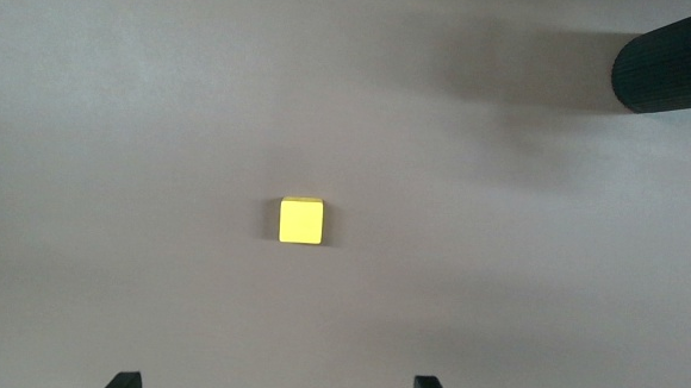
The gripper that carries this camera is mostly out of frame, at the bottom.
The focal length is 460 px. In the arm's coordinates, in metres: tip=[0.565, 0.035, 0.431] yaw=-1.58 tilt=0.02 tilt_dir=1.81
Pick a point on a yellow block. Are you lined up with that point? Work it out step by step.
Yellow block: at (300, 212)
Where the gripper would land: (306, 230)
Error right in the image ≈ -0.005 m
Error up in the image ≈ 0.022 m
Image right, in the arm's axes = (cos(yaw), sin(yaw)) = (cos(-1.58), sin(-1.58)) = (-0.009, -1.000)
Image up, in the arm's axes = (-sin(yaw), cos(yaw)) = (1.000, -0.009)
Move = error right × image right + error up × image up = -0.005 × (-0.009, -1.000) + 0.022 × (1.000, -0.009) = (0.022, 0.005) m
Target = tip + move = (0.565, 0.035) + (0.022, 0.005) = (0.587, 0.040) m
Distance to move = √(0.022² + 0.005²) = 0.023 m
Lined up (within 0.02 m)? 0.023 ≥ 0.02, so no
